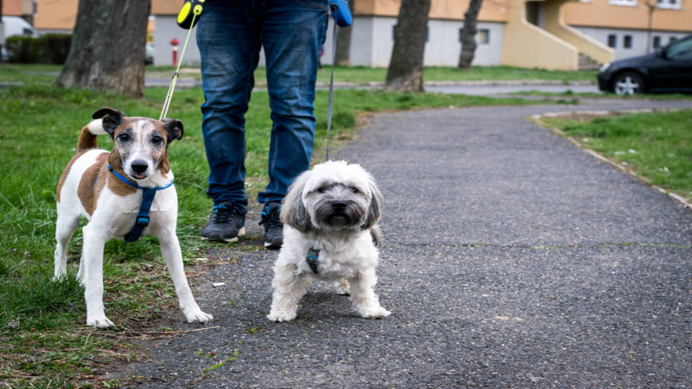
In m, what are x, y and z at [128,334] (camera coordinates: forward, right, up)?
(3.25, -0.97, -0.63)

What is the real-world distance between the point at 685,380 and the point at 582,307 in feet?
3.03

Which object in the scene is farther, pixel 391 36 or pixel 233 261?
pixel 391 36

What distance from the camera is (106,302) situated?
11.8ft

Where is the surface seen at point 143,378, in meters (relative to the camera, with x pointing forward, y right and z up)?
(2.77, -0.77, -0.70)

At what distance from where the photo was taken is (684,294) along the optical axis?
4.01 m

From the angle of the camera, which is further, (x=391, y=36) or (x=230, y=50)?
(x=391, y=36)

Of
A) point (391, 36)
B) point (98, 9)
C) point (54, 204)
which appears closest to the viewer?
point (54, 204)

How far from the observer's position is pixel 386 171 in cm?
775

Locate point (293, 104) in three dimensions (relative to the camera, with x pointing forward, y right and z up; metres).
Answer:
(4.57, -0.33, 0.56)

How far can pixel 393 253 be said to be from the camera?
187 inches

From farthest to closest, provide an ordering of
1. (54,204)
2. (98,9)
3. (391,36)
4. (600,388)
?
1. (391,36)
2. (98,9)
3. (54,204)
4. (600,388)

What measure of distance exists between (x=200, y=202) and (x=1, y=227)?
143 cm

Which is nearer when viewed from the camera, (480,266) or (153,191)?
(153,191)

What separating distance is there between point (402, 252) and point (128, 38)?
347 inches

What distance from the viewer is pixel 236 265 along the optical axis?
4.34 m

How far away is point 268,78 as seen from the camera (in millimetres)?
4676

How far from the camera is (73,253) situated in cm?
442

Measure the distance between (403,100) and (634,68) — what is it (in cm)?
828

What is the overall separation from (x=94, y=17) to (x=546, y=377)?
35.7ft

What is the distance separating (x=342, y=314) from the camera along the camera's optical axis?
12.0ft

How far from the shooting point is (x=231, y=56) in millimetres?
4520

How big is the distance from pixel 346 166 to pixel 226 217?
145 centimetres
